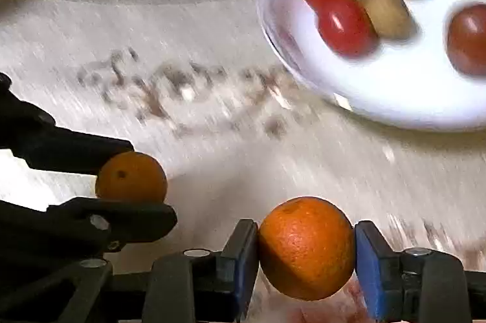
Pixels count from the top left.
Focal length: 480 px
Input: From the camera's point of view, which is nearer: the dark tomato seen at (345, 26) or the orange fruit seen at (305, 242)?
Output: orange fruit
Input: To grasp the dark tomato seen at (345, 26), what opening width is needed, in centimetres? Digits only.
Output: 2.7
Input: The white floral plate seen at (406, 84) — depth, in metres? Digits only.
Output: 0.259
